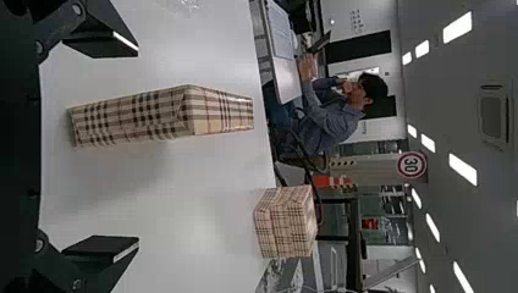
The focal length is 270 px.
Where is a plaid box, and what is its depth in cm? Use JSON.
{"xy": [174, 112], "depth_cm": 16.0}
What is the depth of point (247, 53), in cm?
54.2
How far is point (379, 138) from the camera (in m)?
7.187
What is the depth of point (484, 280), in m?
3.729
